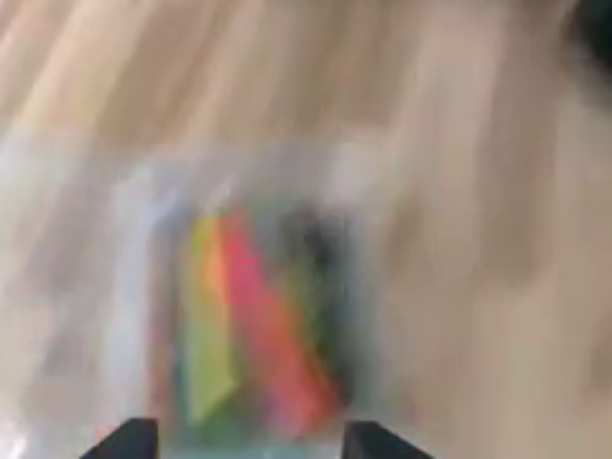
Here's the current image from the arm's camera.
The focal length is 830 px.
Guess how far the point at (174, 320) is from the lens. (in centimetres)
47.8
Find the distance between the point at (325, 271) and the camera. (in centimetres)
50.5
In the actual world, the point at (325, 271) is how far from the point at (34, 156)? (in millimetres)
217
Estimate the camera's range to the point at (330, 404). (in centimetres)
45.1
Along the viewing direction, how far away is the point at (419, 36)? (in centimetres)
63.8
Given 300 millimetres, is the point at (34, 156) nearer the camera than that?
no
